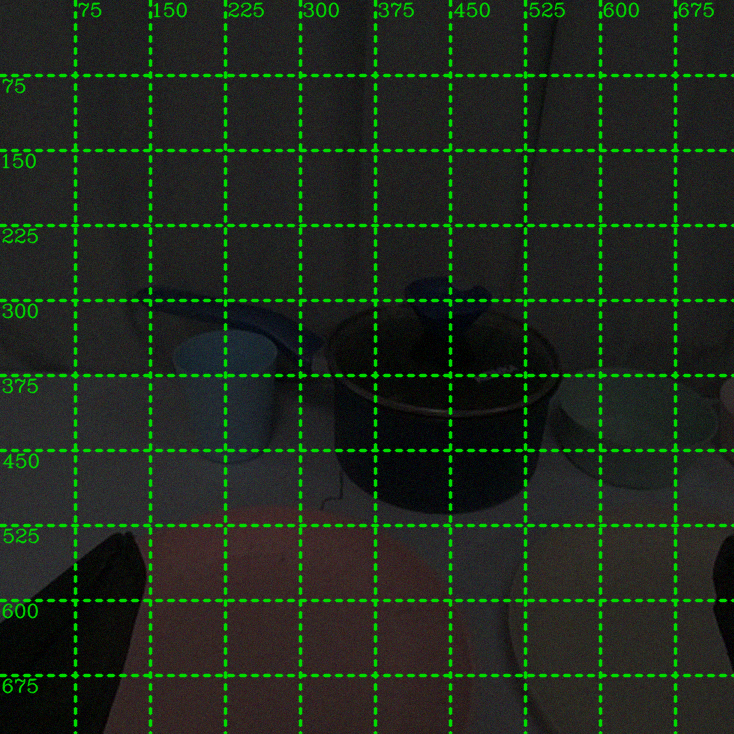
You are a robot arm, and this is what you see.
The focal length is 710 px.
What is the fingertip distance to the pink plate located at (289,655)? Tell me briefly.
Measured at the fingertips, my distance to the pink plate located at (289,655) is 0.319 m.
